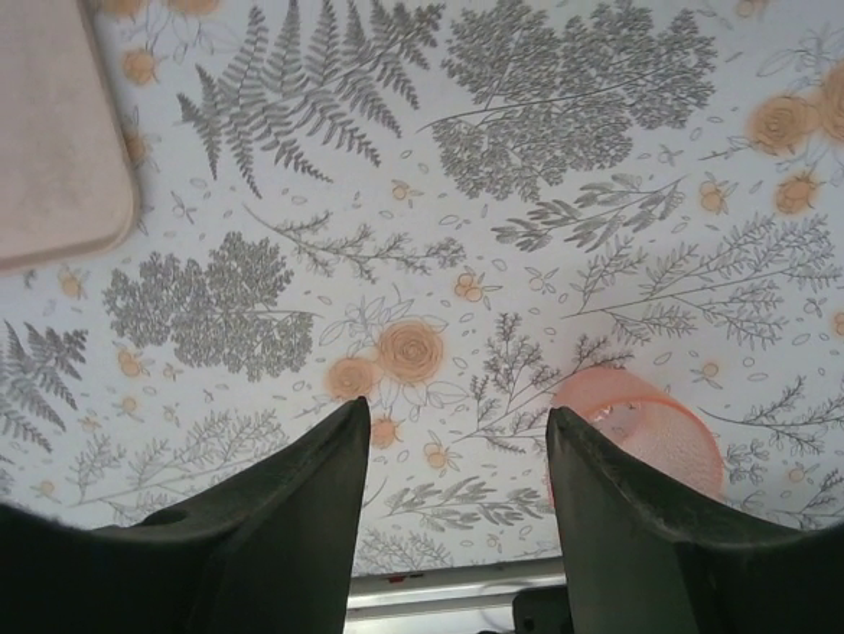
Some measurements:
<question>If you want to line up with the pink translucent plastic tumbler at (x=642, y=419), is it a left or a right move?</question>
<answer>Right</answer>
<question>Tell me the distance from the viewpoint to the pink translucent plastic tumbler at (x=642, y=419).</question>
<answer>340 millimetres</answer>
